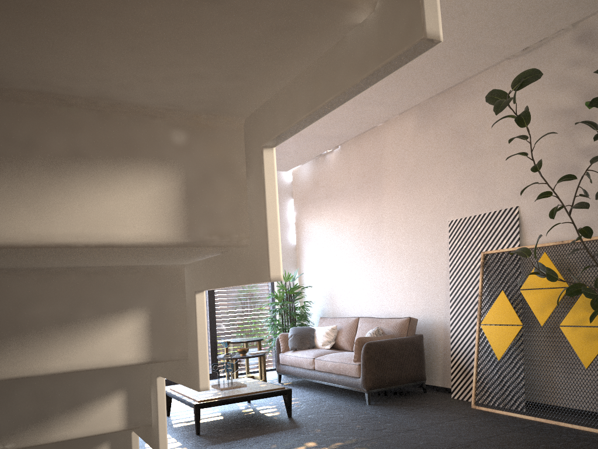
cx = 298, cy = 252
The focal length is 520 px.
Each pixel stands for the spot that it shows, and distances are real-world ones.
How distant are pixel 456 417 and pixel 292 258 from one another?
4.86 metres

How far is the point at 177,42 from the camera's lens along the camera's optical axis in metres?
0.48

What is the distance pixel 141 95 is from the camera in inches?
23.4

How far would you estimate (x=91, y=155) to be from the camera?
23.5 inches

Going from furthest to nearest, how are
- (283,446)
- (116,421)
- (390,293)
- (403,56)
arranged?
(390,293)
(283,446)
(116,421)
(403,56)

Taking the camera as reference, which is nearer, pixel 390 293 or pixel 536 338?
pixel 536 338

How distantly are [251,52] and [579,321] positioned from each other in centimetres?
475

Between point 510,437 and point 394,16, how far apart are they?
444 centimetres

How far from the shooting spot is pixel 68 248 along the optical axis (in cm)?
59

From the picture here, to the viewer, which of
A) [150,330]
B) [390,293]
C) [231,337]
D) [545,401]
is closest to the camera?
[150,330]

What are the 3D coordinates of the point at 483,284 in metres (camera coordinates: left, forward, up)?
(-1.98, 5.57, -0.34)

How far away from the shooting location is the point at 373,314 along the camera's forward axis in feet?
24.2

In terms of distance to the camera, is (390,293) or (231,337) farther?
(231,337)

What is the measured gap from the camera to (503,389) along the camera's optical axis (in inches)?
198

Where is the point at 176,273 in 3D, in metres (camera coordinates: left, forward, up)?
(0.22, 0.93, -0.04)

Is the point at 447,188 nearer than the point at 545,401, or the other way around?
the point at 545,401

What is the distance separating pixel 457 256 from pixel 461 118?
1577 mm

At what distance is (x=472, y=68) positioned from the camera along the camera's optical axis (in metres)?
5.21

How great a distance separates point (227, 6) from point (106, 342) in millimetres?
616

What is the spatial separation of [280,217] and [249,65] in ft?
28.6

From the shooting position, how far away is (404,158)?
676 cm

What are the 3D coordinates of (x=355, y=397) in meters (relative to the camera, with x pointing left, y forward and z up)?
(-0.68, 6.21, -1.73)

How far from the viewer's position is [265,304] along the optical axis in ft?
29.9
